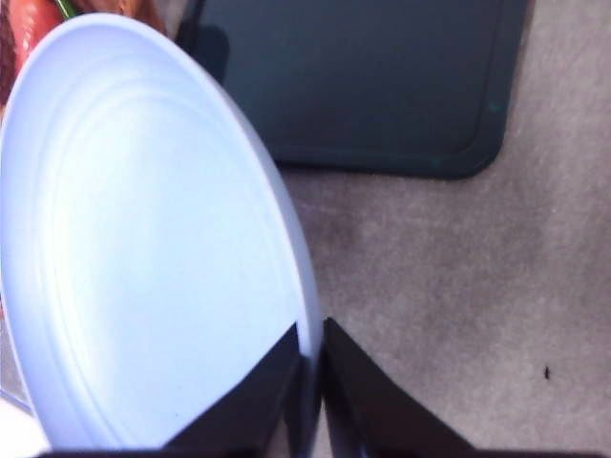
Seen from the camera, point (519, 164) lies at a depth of 23 cm.
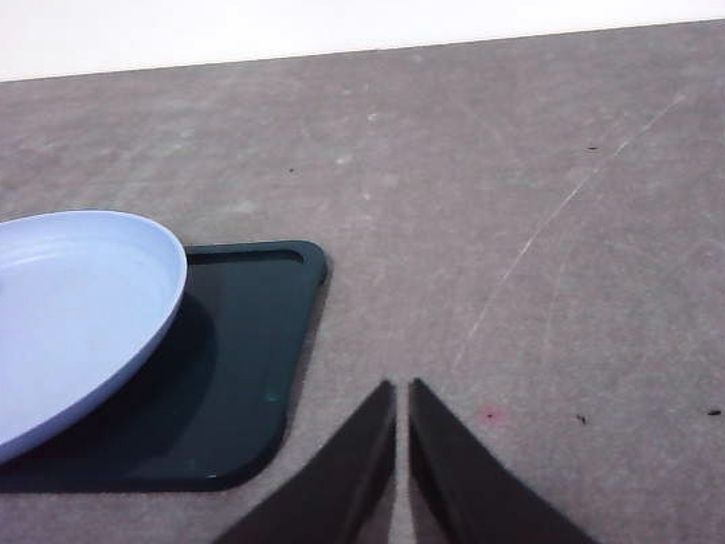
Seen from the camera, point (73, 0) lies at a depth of 70 cm.
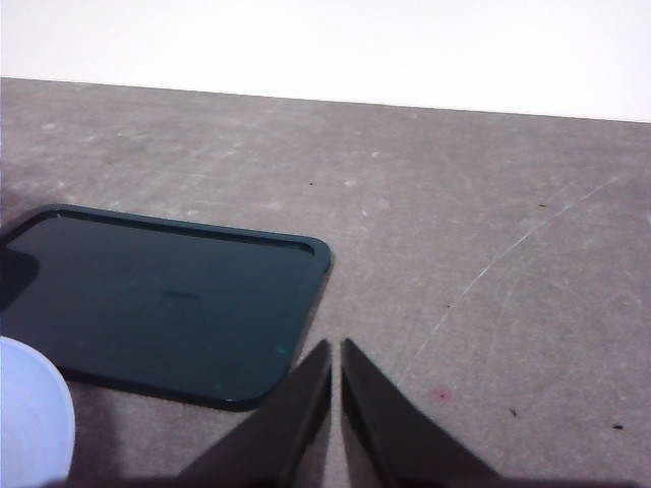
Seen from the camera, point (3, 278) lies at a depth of 33 cm.
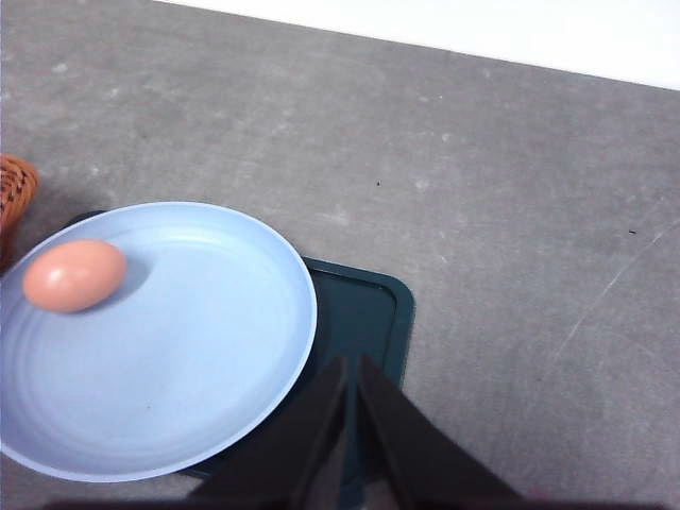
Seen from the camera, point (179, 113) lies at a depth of 49 cm.
